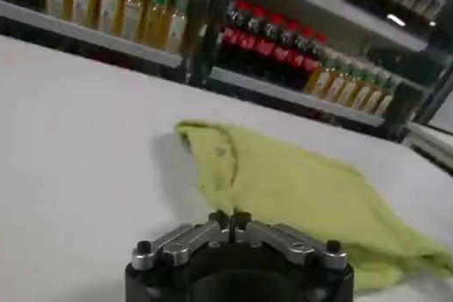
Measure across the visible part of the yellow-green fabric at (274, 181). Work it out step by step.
Real size ≈ 31.6 cm
Endpoints: (177, 126), (440, 277)
Size in the image = sqrt((440 - 177)^2 + (277 - 126)^2) = 303 px
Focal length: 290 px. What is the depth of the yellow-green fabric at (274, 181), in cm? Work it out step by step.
Distance from the camera = focal length * real size / size in the image = 290 * 31.6 / 303 = 30.2 cm
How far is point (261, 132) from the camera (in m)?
0.459
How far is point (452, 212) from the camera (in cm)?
47.5
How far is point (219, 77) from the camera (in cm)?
104.8
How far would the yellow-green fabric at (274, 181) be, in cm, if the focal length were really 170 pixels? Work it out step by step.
Distance from the camera = focal length * real size / size in the image = 170 * 31.6 / 303 = 17.7 cm
